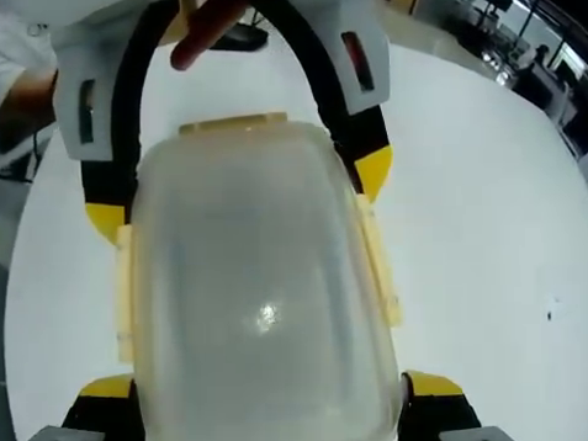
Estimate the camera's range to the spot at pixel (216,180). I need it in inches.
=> 5.9in
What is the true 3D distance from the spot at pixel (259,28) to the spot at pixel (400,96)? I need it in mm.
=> 225mm
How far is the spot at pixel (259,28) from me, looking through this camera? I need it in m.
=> 0.316m
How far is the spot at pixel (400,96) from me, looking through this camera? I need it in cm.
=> 29.7cm
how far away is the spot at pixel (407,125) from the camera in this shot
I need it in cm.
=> 26.8cm
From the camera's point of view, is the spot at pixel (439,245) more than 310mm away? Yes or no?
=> No
